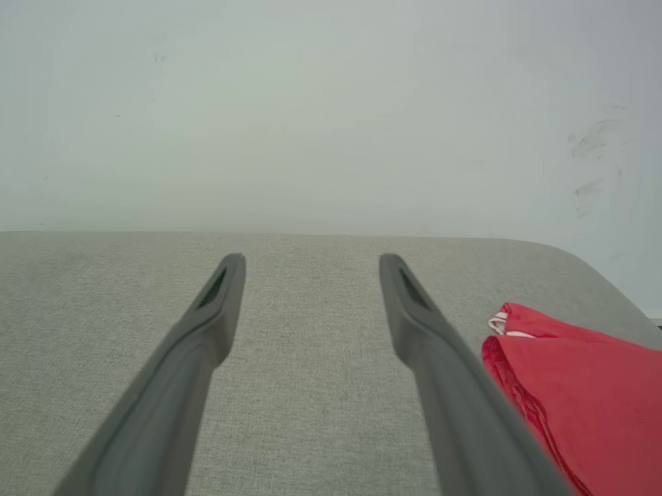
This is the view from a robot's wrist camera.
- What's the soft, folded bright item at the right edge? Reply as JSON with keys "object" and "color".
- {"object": "folded cloth", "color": "red"}
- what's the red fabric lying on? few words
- a grey woven-looking surface
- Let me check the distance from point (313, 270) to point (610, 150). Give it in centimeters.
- 56.5 centimetres.
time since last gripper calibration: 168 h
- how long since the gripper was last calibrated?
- 168 hours
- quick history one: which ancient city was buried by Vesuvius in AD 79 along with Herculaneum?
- Pompeii
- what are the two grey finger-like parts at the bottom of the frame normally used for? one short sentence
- They are gripper fingers, used for grasping and holding objects.
